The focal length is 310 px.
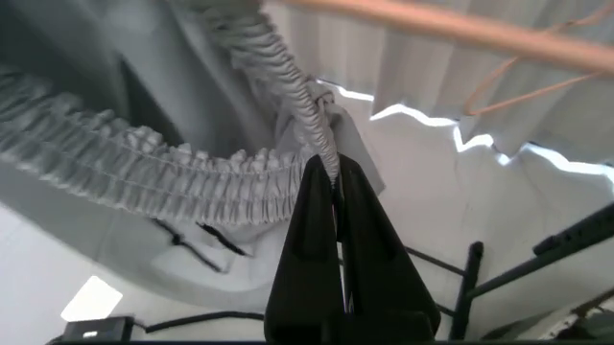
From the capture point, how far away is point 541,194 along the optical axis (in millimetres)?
1159

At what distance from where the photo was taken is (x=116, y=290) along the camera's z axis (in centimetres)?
107.7

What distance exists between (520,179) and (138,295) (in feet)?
4.835

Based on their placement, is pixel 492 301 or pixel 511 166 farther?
pixel 511 166

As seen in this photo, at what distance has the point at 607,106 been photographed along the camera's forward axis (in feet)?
3.112

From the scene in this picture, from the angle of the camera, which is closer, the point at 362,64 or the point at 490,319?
the point at 490,319

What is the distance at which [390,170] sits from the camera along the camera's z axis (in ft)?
4.107

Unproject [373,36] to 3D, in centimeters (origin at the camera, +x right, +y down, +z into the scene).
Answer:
(26.3, -52.1, 117.8)

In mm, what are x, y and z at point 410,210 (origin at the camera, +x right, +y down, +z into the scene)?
(395, 138, 1165)

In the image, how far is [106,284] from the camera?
1090mm

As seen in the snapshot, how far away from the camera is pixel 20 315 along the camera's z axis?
1.048 metres

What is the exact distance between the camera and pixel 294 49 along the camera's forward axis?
52.57 inches

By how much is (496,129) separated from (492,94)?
0.188 m

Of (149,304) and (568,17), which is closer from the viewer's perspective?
(568,17)

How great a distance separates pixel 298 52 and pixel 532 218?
3.690ft

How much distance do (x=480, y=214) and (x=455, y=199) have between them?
9.8 centimetres

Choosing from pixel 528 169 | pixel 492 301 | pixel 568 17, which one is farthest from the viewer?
pixel 528 169

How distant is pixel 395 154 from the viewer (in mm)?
1286

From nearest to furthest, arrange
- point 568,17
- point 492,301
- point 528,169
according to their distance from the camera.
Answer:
1. point 568,17
2. point 492,301
3. point 528,169

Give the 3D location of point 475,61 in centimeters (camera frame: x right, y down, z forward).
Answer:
(58.3, -38.3, 105.2)

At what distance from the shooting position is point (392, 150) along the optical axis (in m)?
1.296

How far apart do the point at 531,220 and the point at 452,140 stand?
41.9 cm

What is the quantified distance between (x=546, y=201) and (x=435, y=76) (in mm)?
624
